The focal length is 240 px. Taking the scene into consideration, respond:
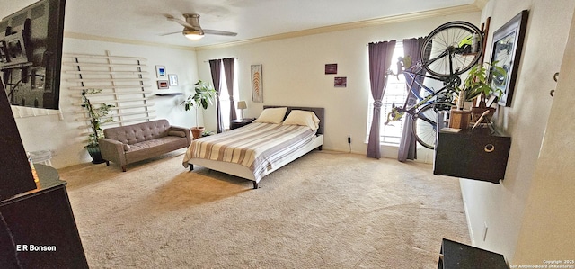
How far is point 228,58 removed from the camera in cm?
566

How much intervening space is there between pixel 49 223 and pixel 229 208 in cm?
173

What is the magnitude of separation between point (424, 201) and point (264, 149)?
2051mm

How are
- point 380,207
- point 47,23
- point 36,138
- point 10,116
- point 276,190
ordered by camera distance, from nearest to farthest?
point 10,116 < point 47,23 < point 380,207 < point 276,190 < point 36,138

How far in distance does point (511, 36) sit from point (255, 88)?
4.54 m

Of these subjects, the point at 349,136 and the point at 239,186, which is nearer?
the point at 239,186

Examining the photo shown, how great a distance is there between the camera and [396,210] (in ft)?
8.38

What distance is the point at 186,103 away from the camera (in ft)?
20.2

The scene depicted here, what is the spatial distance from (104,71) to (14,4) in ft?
7.14

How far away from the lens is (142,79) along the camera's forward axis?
5148 mm

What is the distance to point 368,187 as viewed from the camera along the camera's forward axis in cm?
313

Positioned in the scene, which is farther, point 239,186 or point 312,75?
point 312,75

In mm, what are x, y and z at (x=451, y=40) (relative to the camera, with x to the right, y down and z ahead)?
(2424, -1382, 3496)

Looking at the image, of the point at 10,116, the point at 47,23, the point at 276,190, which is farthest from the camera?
the point at 276,190

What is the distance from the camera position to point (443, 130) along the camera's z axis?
1.55 meters

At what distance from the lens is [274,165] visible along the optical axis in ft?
11.1

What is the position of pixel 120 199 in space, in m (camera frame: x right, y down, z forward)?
(-2.10, 0.82, 2.98)

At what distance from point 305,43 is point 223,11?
1.90m

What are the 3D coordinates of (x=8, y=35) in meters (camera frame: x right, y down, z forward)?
(-1.43, -0.51, 1.22)

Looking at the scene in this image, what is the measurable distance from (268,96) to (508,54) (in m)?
4.27

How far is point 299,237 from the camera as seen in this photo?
7.13ft

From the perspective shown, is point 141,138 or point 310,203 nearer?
point 310,203

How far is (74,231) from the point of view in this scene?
1.16 m
